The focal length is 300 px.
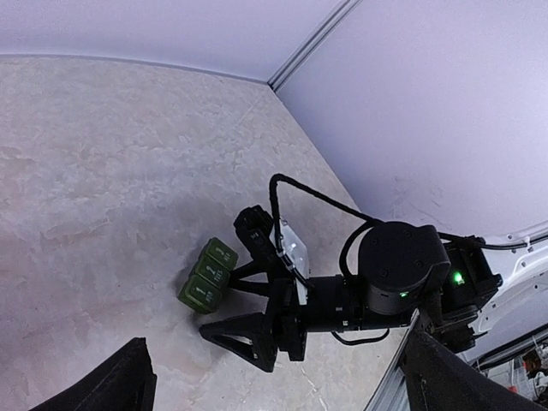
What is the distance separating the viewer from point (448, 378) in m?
0.064

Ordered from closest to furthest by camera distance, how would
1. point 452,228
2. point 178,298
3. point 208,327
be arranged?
point 208,327, point 178,298, point 452,228

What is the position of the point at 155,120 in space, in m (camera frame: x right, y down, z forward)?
(-0.189, -0.135, 0.440)

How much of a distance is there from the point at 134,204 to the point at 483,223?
0.727m

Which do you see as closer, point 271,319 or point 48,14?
point 271,319

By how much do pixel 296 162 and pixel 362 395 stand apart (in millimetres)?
471

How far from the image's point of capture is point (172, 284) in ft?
1.018

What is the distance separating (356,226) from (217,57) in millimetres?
509

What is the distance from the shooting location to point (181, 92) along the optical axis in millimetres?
524

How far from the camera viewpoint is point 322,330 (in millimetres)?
273

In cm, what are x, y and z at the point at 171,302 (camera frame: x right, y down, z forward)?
(-11.0, 10.3, 29.8)

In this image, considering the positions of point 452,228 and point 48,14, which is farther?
point 452,228

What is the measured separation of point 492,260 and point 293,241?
20.0 centimetres

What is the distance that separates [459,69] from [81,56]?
2.604 feet

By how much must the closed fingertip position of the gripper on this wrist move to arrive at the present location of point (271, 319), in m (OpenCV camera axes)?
(-0.005, 0.049, 0.158)

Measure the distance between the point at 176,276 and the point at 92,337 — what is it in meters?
0.120

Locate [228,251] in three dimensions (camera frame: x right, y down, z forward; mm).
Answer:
(-56, 54, 357)

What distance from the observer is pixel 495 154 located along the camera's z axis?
0.568m

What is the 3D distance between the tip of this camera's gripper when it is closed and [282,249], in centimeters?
15.7

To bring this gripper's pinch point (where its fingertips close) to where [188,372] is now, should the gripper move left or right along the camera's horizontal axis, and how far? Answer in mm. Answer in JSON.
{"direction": "left", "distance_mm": 87}

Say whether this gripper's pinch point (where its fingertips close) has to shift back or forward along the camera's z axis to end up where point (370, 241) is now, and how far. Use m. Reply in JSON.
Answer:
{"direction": "forward", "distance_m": 0.124}

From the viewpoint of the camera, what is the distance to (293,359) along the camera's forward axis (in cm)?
26.6

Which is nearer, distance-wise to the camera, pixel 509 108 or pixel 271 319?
pixel 271 319

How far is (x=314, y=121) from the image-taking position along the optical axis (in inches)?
33.03

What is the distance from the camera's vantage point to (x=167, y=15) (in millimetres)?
469

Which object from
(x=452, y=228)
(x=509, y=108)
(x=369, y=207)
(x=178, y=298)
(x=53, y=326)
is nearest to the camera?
(x=53, y=326)

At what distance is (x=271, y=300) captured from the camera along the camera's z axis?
26.6 centimetres
